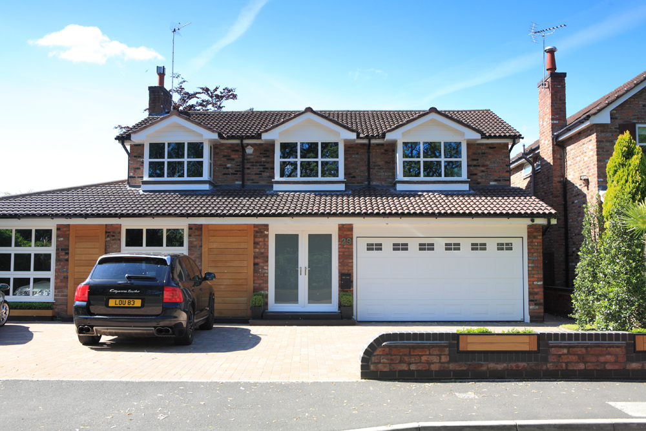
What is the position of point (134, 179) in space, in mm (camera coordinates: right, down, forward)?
(-5967, -1142, 14336)

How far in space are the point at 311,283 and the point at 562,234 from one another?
8548mm

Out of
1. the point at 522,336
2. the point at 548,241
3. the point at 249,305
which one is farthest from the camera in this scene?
the point at 548,241

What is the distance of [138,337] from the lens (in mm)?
9055

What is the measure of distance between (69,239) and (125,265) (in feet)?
17.6

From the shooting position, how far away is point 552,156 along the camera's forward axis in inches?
597

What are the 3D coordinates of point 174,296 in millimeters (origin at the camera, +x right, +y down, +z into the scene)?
(-2568, 1403, 7828)

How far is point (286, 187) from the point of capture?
13.6m

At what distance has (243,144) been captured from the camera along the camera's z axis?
14.1 m

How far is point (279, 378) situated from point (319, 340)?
10.0ft

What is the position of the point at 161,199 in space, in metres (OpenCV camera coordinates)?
(-4.52, -0.45, 12.74)

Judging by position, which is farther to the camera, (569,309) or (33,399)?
(569,309)

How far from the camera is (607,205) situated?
10.9m

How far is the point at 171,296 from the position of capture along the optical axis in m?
7.81

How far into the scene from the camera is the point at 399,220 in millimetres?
11523

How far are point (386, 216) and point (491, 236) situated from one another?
3.04 metres

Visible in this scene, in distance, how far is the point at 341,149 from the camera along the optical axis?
1368cm

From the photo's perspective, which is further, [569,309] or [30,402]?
[569,309]

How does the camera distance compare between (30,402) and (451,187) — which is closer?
(30,402)

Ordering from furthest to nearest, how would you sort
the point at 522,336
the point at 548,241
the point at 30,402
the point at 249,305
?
the point at 548,241 > the point at 249,305 > the point at 522,336 > the point at 30,402

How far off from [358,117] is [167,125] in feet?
20.8

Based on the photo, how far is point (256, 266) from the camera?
1209 centimetres

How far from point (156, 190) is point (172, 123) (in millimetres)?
2113
